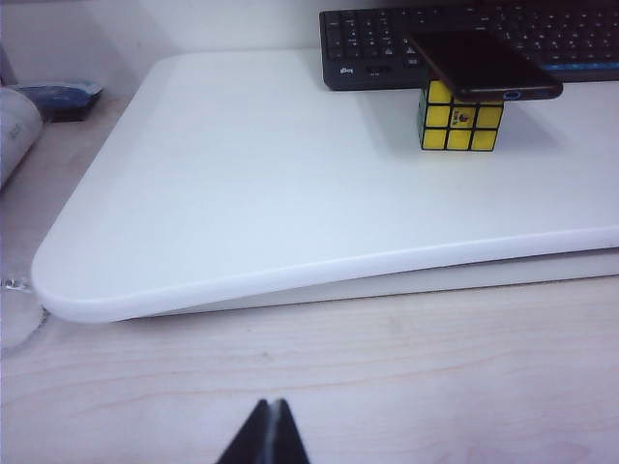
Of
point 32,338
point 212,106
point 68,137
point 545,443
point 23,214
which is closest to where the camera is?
point 545,443

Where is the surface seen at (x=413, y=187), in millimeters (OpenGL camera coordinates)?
(70, 34, -321)

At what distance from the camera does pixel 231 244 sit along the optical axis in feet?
0.910

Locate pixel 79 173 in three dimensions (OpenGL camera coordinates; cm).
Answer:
(-23.7, 6.0, -43.9)

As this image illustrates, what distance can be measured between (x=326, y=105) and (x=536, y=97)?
20.8 cm

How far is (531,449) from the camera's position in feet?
0.714

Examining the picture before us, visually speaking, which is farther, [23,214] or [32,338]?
[23,214]

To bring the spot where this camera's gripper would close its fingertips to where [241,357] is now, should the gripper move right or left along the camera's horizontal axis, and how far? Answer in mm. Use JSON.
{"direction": "left", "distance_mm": 38}

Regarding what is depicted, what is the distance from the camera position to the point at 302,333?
11.01 inches

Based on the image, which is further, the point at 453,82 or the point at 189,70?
the point at 189,70

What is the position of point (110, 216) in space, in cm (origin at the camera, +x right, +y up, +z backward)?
(-14.4, 1.2, -30.6)

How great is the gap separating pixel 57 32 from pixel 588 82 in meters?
0.643

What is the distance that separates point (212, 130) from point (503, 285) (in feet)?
0.919

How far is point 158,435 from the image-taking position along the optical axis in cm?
23.6

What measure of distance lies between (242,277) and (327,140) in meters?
0.178

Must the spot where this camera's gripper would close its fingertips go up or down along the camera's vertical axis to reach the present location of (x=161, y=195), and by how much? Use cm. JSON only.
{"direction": "up", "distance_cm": 6.6}

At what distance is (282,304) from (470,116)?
20.6 cm

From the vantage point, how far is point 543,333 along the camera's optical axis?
0.893ft

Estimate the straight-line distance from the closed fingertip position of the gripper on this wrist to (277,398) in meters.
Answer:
0.163

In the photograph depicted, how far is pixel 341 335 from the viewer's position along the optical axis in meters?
0.276

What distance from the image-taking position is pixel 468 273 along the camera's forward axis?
0.287m

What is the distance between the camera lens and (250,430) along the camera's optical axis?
0.278 feet

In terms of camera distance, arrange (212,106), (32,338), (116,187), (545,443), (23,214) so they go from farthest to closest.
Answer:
(212,106) > (23,214) > (116,187) > (32,338) > (545,443)

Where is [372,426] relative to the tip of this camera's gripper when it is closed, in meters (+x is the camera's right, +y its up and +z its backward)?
(0.038, -0.064, -0.138)

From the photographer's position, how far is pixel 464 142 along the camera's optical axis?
35.8cm

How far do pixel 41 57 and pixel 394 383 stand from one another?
625 mm

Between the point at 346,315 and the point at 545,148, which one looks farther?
the point at 545,148
